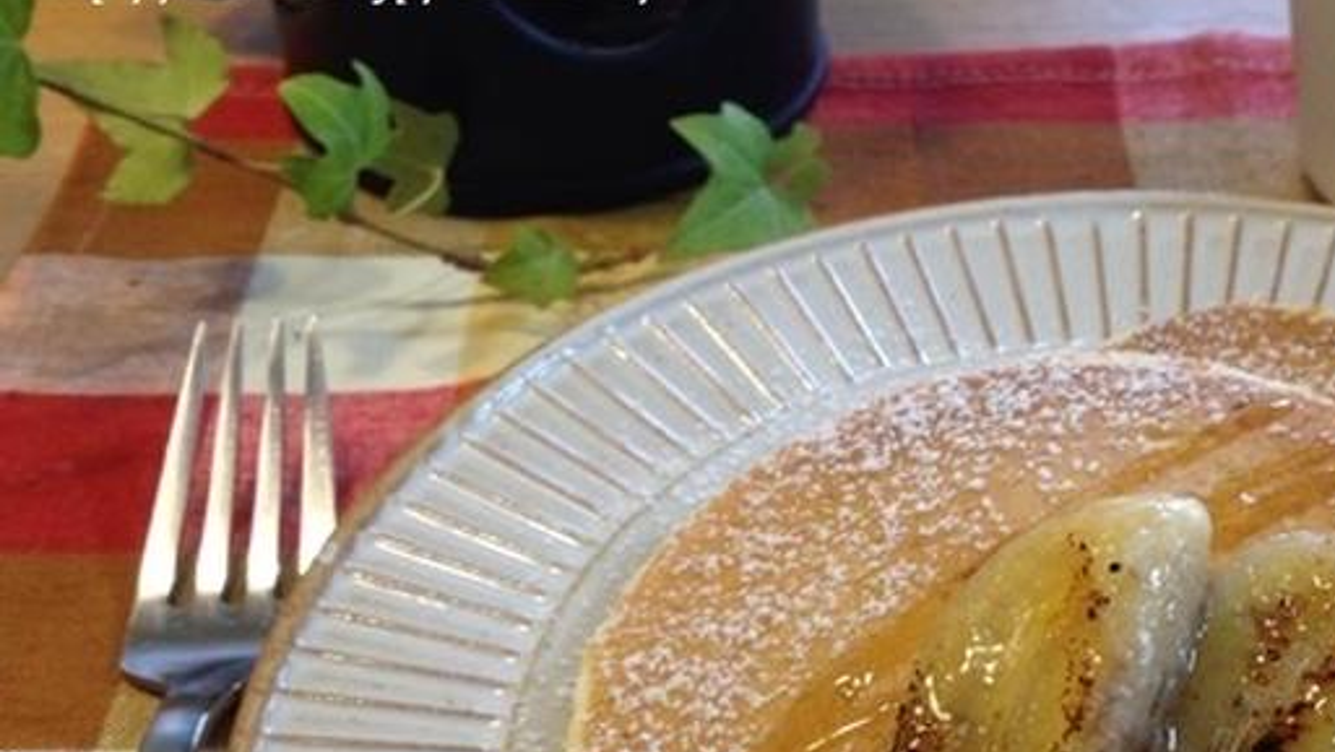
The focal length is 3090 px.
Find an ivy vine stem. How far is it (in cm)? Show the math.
Position in the image: (266, 170)
Edges: (37, 71), (485, 269)
Size in pixels = sqrt((485 - 37)^2 + (269 - 71)^2) = 490 px
Actual size: about 8.6 cm
Depth = focal length * actual size / size in pixels = 3090 * 8.6 / 490 = 54.2 cm
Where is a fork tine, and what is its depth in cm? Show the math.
Position in the image: (222, 480)
Edges: (214, 597), (235, 323)
Size in pixels = sqrt((235 - 214)^2 + (597 - 323)^2) = 275 px
Actual size: about 4.1 cm
Depth = focal length * actual size / size in pixels = 3090 * 4.1 / 275 = 46.1 cm
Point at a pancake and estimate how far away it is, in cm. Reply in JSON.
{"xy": [865, 589], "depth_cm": 41.9}
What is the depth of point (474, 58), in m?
0.52
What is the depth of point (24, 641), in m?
0.46
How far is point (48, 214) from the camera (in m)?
0.55
